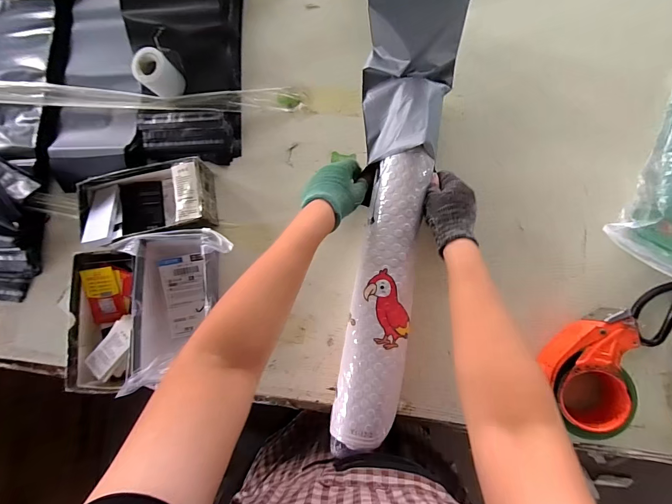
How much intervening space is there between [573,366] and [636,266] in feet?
0.599

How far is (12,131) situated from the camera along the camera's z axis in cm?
58.0

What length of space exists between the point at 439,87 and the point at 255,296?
0.389m

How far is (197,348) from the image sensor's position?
0.999 feet

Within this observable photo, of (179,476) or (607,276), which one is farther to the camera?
(607,276)

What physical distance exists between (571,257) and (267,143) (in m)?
0.501

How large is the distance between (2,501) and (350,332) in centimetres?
93.6

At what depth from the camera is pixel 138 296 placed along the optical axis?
1.644 feet

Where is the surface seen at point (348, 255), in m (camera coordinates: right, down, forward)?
(0.018, 0.006, 0.539)

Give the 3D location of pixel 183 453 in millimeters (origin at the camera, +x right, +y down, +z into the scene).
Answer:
(-126, 166, 267)

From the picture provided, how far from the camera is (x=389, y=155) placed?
48.0 centimetres

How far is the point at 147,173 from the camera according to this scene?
0.566 meters

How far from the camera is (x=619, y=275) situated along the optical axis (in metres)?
0.490

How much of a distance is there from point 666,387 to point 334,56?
0.689 metres

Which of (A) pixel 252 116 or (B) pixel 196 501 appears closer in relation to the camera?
(B) pixel 196 501

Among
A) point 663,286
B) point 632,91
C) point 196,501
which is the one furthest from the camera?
point 632,91

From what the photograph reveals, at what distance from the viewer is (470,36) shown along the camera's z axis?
0.573 meters

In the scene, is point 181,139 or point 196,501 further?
point 181,139

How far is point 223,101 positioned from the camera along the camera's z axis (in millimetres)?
571

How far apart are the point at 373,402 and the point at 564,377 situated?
0.796 feet

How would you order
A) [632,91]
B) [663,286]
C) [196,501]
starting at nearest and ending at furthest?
1. [196,501]
2. [663,286]
3. [632,91]

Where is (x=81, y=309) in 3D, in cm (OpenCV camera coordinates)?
(-40.7, 9.3, 52.4)

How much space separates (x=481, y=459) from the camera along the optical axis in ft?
1.054
